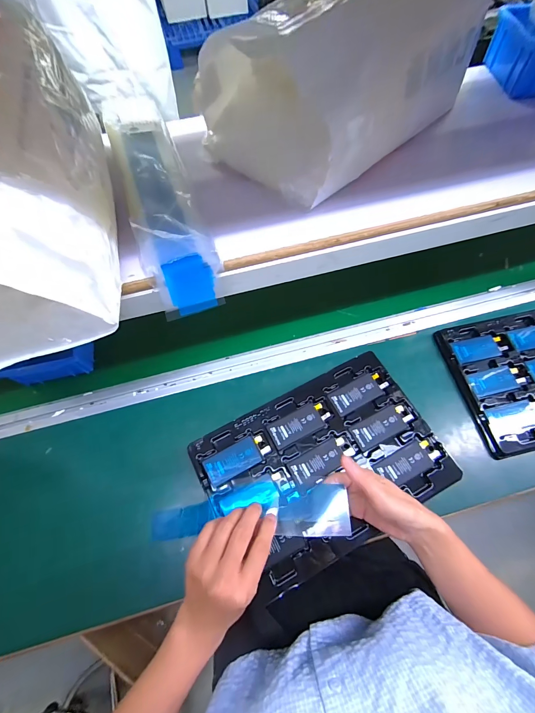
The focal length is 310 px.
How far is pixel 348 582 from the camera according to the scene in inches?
17.72

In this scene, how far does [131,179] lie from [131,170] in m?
0.017

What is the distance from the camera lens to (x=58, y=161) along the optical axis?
0.943ft

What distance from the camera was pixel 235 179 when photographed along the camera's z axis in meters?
0.423

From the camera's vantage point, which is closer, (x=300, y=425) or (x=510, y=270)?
(x=300, y=425)

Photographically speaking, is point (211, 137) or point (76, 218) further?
point (211, 137)

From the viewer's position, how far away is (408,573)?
0.451 m

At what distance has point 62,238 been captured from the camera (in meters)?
0.264

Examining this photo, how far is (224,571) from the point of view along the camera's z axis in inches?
11.14

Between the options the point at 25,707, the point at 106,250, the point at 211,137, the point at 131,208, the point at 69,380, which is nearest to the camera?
the point at 106,250

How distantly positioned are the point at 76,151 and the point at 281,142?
0.215m

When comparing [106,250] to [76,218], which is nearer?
[76,218]

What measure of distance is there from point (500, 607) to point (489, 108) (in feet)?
2.224

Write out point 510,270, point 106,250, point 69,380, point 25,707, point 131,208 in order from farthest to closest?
point 25,707, point 69,380, point 510,270, point 131,208, point 106,250

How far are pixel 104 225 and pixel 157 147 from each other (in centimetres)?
18.8

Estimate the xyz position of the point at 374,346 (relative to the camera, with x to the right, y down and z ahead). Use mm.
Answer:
(201, -17, 568)

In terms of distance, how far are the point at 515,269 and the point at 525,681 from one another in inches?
25.68

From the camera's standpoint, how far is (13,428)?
529mm

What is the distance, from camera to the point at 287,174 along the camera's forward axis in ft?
1.250

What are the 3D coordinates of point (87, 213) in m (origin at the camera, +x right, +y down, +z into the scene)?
(-0.166, -0.131, 0.297)

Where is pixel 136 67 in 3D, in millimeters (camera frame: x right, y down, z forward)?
(-380, -842, 949)

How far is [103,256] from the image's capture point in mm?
307

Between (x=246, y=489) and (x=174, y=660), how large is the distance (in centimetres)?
18.5
